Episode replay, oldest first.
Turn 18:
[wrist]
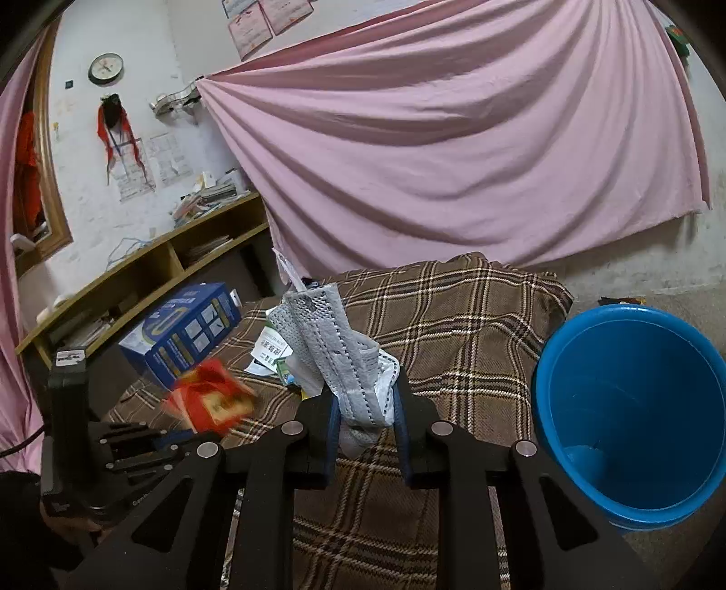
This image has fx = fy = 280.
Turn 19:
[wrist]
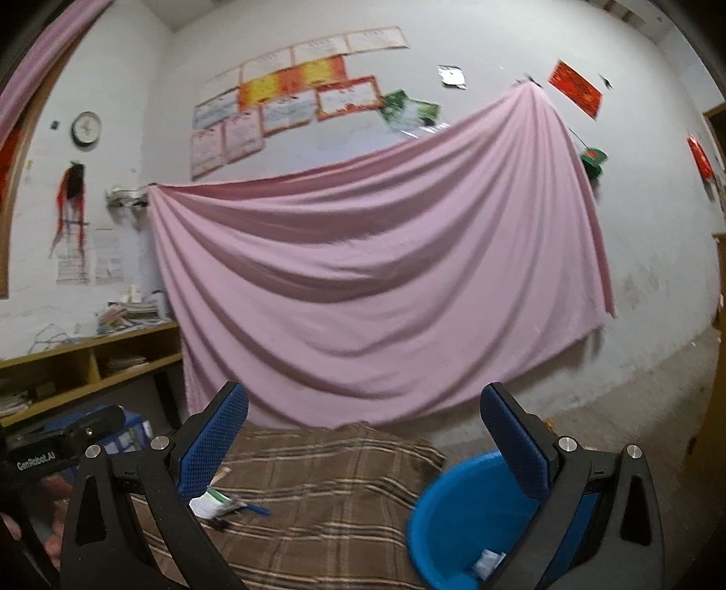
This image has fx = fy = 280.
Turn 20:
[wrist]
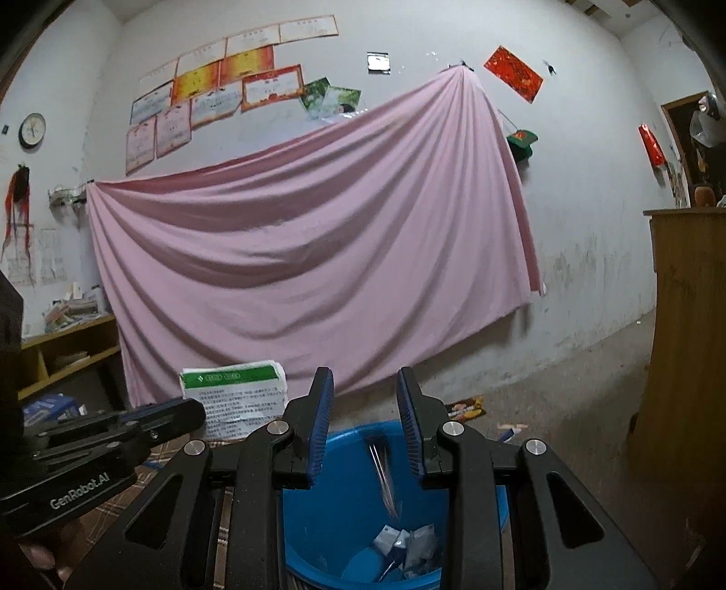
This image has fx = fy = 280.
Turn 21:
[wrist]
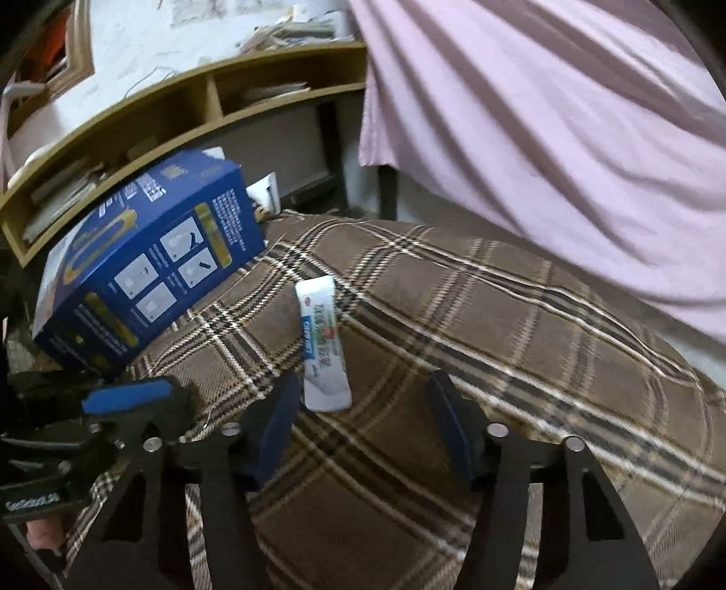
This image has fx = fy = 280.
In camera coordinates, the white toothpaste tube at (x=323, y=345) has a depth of 0.15 meters.
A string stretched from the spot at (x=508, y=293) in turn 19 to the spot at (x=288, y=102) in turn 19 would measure 1.22 meters.
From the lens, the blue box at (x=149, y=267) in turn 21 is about 0.14 meters away.
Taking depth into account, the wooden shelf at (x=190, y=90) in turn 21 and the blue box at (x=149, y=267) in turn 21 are 0.59 meters apart.
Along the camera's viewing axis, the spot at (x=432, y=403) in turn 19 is 0.91 meters out.
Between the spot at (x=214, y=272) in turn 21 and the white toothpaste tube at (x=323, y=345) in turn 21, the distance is 0.10 meters.
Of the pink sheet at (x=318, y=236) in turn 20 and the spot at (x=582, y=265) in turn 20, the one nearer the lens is the pink sheet at (x=318, y=236) in turn 20.
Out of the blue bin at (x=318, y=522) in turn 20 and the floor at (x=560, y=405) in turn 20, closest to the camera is the blue bin.
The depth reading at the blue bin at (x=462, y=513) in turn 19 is 0.28 meters.
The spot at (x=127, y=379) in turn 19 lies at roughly 0.67 meters from the camera.
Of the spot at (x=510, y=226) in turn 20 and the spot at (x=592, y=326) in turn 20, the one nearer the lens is the spot at (x=510, y=226) in turn 20.
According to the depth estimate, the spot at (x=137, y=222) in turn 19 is 1.11 meters from the camera.
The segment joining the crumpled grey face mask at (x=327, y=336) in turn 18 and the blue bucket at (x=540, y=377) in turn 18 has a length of 0.21 meters.
